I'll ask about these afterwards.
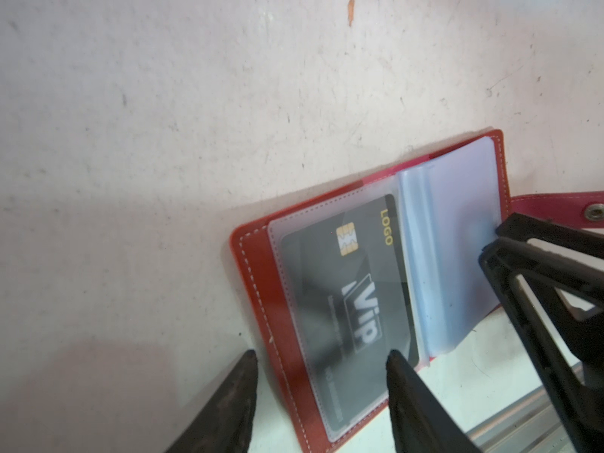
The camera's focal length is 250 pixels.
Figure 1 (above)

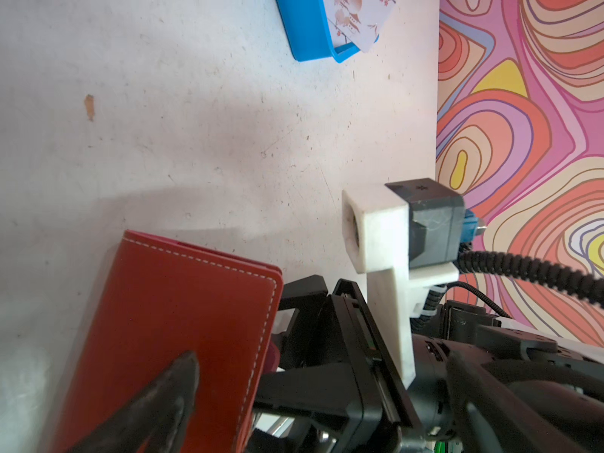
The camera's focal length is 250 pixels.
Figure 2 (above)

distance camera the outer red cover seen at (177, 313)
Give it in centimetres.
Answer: 10.5 centimetres
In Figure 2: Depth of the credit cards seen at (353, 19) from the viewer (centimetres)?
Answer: 19.1 centimetres
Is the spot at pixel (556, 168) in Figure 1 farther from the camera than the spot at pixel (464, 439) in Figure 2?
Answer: yes
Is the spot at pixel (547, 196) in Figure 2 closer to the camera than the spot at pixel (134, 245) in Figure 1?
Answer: no
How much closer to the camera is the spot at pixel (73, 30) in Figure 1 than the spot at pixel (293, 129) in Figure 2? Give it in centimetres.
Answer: 13.7 centimetres
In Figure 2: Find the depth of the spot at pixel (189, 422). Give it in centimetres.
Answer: 10.0 centimetres
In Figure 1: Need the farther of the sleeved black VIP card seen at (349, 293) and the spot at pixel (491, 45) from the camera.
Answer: the spot at pixel (491, 45)
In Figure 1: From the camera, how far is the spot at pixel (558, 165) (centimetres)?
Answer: 17.1 centimetres
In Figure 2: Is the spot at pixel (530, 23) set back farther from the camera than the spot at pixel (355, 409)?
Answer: yes
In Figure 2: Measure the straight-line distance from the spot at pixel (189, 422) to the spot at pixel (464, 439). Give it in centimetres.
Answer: 9.7 centimetres
